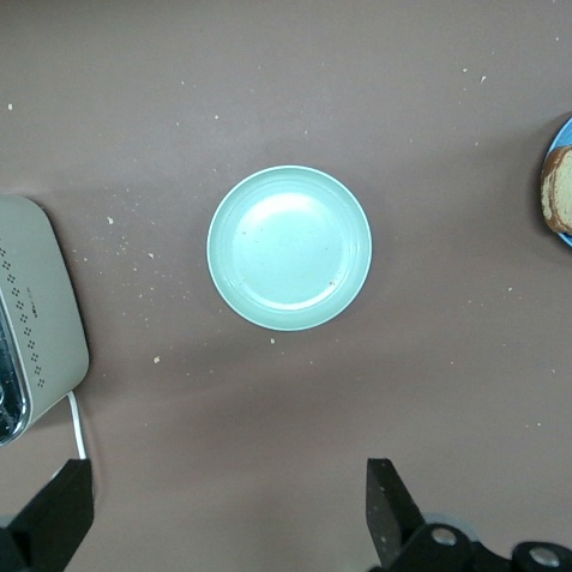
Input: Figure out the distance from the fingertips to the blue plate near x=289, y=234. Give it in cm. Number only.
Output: 43.3
